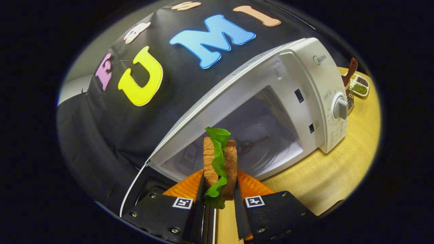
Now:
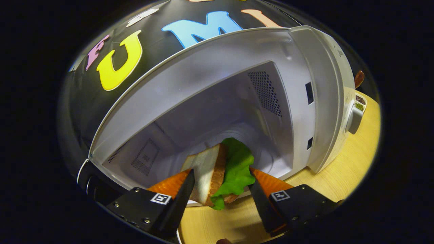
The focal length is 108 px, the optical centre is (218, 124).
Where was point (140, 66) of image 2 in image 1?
[164, 80]
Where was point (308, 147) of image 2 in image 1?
[311, 131]
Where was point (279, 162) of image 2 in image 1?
[294, 144]
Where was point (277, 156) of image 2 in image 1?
[292, 140]
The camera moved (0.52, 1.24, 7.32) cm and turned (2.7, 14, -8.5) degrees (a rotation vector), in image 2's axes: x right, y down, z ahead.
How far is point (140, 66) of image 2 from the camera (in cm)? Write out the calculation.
Match in image 1: (164, 80)
Lens distortion: too large to triangulate
Estimated depth ≈ 29.1 cm
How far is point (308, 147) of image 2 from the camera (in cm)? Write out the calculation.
Match in image 1: (311, 131)
Lens distortion: too large to triangulate
Estimated depth ≈ 10.5 cm
